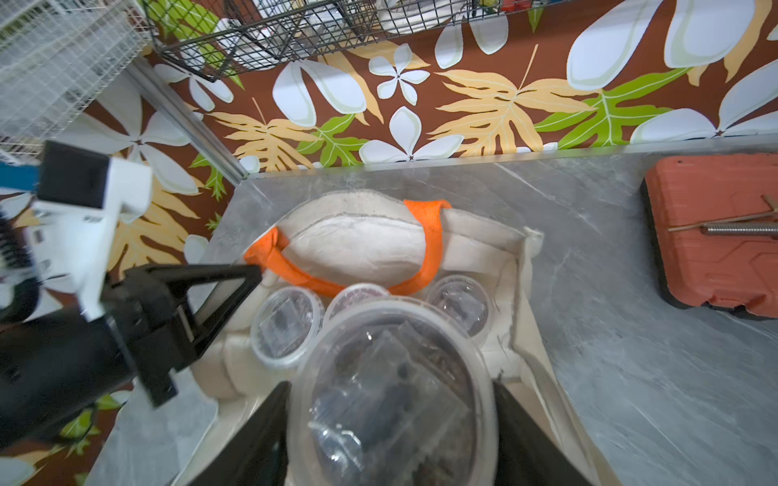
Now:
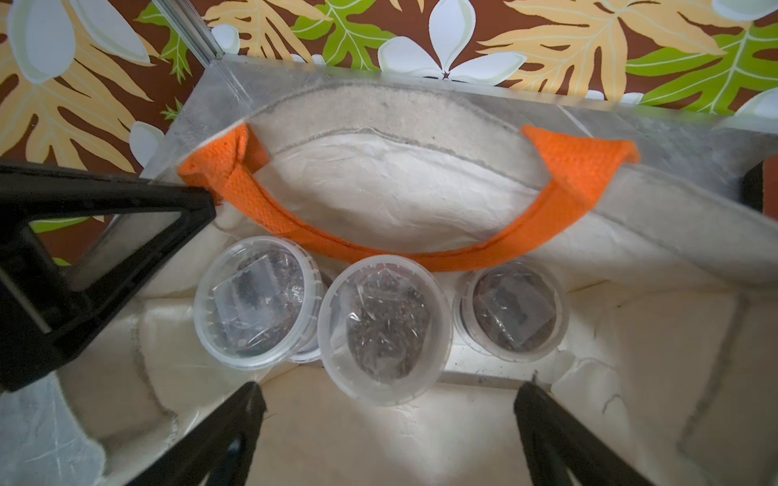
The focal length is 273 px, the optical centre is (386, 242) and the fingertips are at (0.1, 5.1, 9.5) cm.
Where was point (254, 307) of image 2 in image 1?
[285, 330]
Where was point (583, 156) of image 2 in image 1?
[425, 209]
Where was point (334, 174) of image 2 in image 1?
[327, 242]
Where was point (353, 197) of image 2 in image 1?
[342, 255]
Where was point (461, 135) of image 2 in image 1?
[386, 207]
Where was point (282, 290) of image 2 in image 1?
[300, 317]
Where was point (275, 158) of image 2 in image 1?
[292, 240]
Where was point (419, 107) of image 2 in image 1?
[362, 198]
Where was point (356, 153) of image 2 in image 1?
[337, 227]
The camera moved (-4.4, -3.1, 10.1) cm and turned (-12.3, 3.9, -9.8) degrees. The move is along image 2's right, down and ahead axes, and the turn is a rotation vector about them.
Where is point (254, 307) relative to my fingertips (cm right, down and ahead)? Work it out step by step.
Match in image 1: (285, 330)
Lens distortion: small, but non-square pixels can throw off triangulation
Depth by eye ≈ 15.3 cm
Right of the camera ≈ -7.4 cm
Down from the camera ≈ 3.4 cm
From the fingertips = (right, down, depth) − fingertips = (-7.4, 3.4, 15.3) − (0.1, 5.1, 9.5) = (-7.5, -1.7, 5.8) cm
Would closing now pinch that exact spot? no
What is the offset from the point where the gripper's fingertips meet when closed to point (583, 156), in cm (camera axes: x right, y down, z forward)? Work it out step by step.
Match in image 1: (425, 209)
Lens distortion: small
Corrected for the turn = (425, 209) rotated by (12.3, -3.9, 9.8) degrees = (418, 154)
Shift in x = 418 − 583 = -165 px
Pixels from centre = 418 − 386 = 32 px
Depth = (focal length × move right − pixels from centre × move ahead) / shift = (273 × (-4.4) − 32 × 10.1) / (-165) = (-1201.2 − 323.2) / (-165) = -1524.4 / (-165) = 9.2 cm
Right of the camera ≈ 6.6 cm
Down from the camera ≈ -2.7 cm
From the fingertips = (right, down, depth) − fingertips = (6.6, -2.7, 9.2) − (0.1, 5.1, 9.5) = (6.5, -7.8, -0.3) cm
Would closing now pinch that exact spot? no
